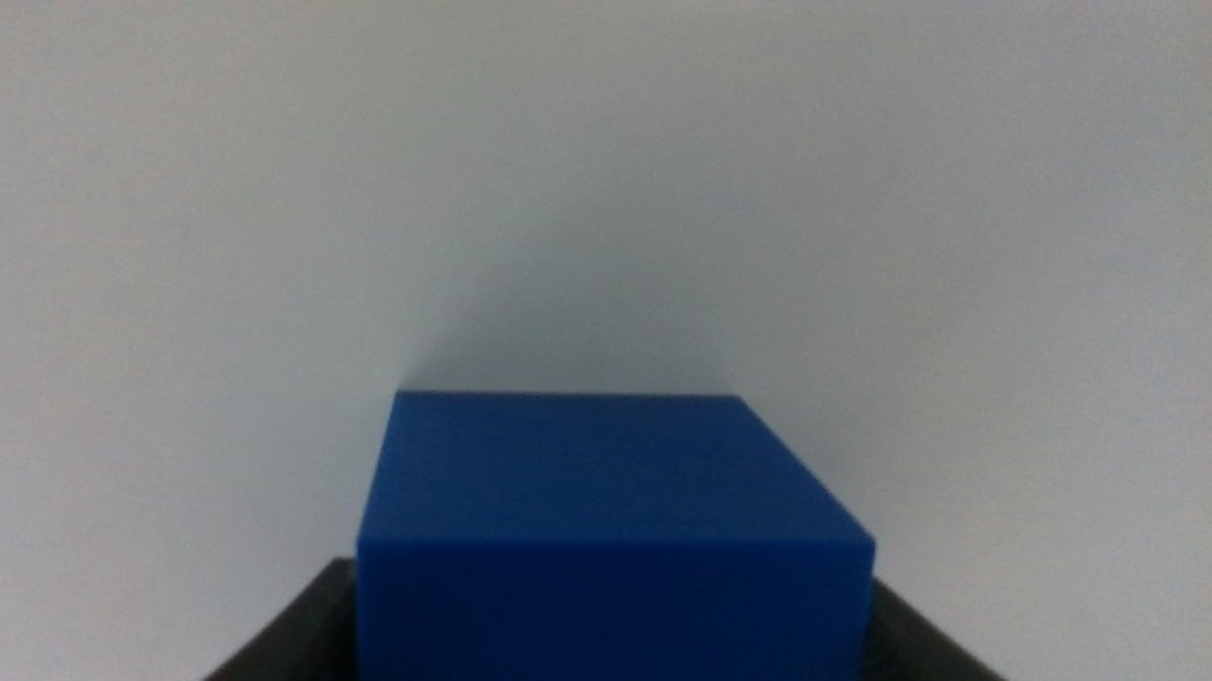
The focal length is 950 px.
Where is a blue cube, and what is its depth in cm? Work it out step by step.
Position in the image: (618, 559)
Edge pixels: (359, 575), (871, 575)
Size in the image = 871 - 359 = 512 px
Actual size ≈ 5.4 cm
Depth = focal length · actual size / size in the image = 950 · 5.4 / 512 = 10.0 cm
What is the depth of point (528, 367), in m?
0.150
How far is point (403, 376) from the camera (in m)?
0.149
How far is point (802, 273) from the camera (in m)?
0.146
